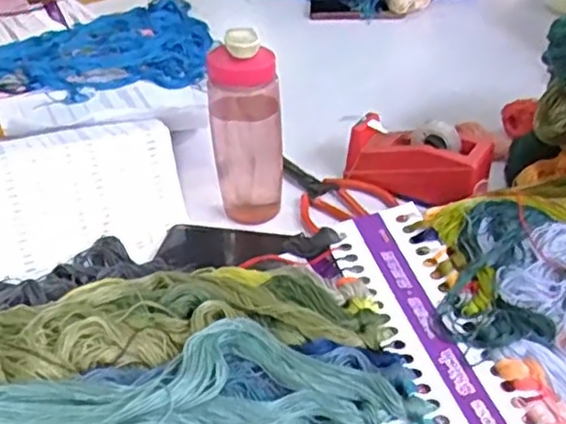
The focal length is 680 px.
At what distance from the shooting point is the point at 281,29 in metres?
1.201

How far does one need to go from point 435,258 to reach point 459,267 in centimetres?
2.1

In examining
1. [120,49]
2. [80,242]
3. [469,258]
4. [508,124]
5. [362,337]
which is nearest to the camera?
[362,337]

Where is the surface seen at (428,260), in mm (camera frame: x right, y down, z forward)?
(117, 39, 545)

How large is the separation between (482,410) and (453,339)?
0.205 feet

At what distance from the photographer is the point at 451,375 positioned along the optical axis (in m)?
0.463

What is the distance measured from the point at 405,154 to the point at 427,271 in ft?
0.690

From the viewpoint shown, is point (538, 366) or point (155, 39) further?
point (155, 39)

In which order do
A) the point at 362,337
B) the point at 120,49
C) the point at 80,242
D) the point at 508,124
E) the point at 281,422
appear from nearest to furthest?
the point at 281,422 < the point at 362,337 < the point at 80,242 < the point at 508,124 < the point at 120,49

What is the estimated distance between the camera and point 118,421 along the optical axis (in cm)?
40.7

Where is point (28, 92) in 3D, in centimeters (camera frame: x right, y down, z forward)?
(-35.8, -16.8, 96.0)

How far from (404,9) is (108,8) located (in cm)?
52.4

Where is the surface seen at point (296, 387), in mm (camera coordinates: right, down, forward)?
(9, 113, 435)

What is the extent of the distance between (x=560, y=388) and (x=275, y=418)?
0.652 feet

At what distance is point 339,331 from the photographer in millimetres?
478

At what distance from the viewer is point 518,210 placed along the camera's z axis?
0.568 metres

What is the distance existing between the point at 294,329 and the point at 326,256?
10.3 cm

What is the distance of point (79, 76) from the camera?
99.3 cm

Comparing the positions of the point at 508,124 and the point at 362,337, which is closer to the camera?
the point at 362,337

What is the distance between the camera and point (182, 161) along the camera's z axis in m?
0.829

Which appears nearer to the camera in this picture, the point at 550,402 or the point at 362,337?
the point at 550,402

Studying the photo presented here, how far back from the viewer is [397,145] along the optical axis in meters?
0.739

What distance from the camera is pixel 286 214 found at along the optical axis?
28.57 inches
